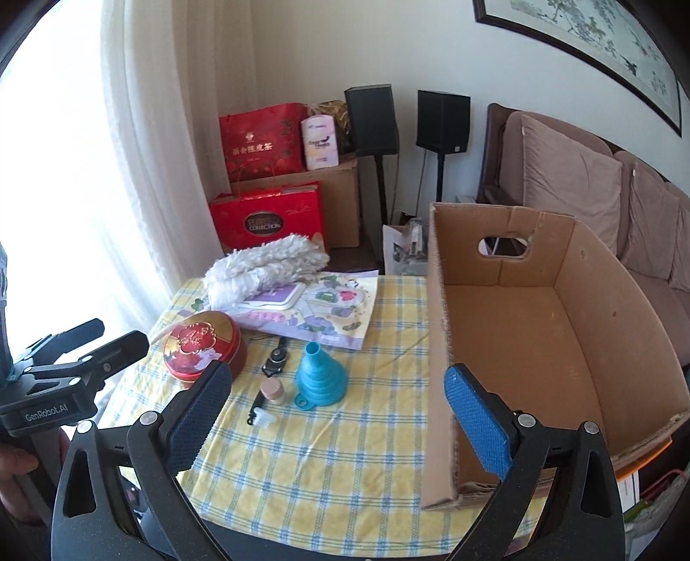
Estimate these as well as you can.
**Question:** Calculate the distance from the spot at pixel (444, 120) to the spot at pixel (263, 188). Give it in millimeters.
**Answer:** 596

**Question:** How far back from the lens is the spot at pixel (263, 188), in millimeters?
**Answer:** 680

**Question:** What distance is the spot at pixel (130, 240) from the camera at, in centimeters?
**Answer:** 38.0

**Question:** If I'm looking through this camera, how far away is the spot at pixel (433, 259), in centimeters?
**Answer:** 27.5

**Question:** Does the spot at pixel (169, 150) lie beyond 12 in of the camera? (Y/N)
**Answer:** Y

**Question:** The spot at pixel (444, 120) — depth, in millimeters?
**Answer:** 667

